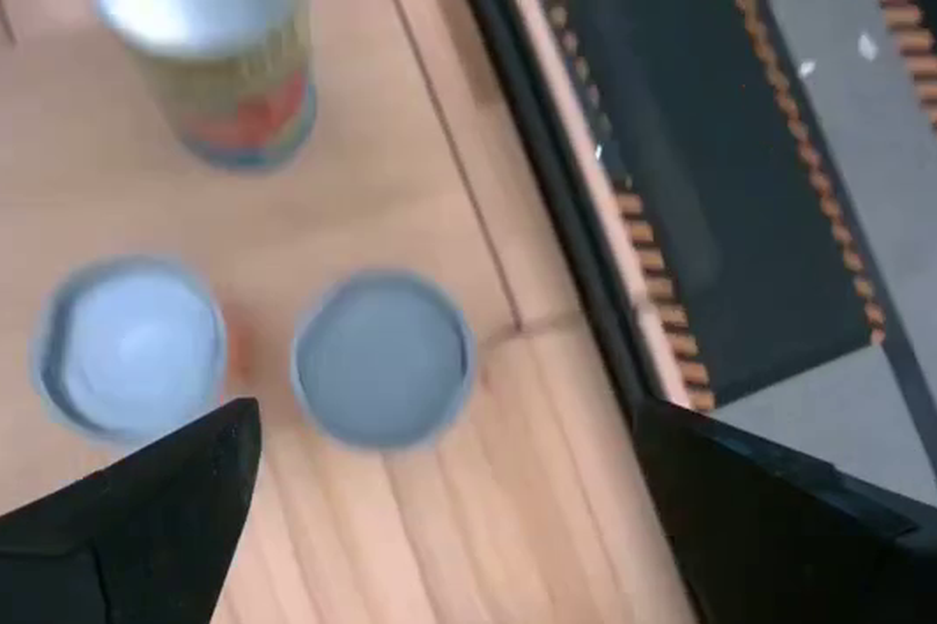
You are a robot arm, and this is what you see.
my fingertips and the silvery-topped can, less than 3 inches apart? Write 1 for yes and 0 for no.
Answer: 0
